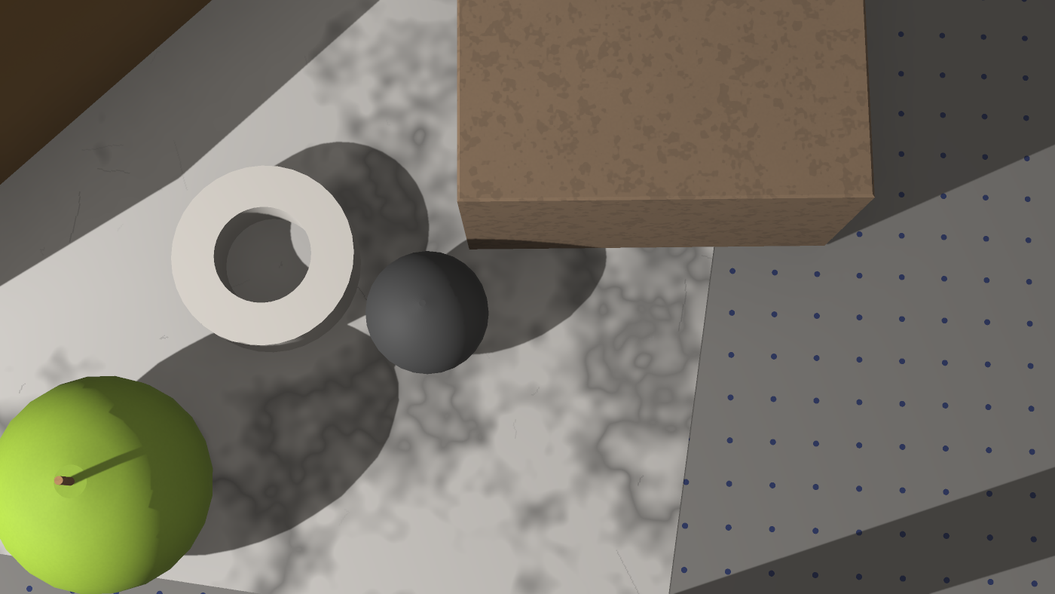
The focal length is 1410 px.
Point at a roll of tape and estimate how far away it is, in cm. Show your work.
Location: (241, 210)
Edges: (199, 192), (333, 326)
Size in pixels = sqrt((333 - 199)^2 + (326 - 192)^2) = 190 px
Real size: about 6.2 cm
Depth = focal length * real size / size in pixels = 1410 * 6.2 / 190 = 46.0 cm
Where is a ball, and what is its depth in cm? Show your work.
Location: (426, 312)
Edges: (384, 269), (470, 355)
Size in pixels = sqrt((470 - 384)^2 + (355 - 269)^2) = 122 px
Real size: about 3.9 cm
Depth = focal length * real size / size in pixels = 1410 * 3.9 / 122 = 45.1 cm
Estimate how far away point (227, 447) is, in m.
0.47
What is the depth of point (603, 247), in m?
0.48
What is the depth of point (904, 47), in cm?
49.2
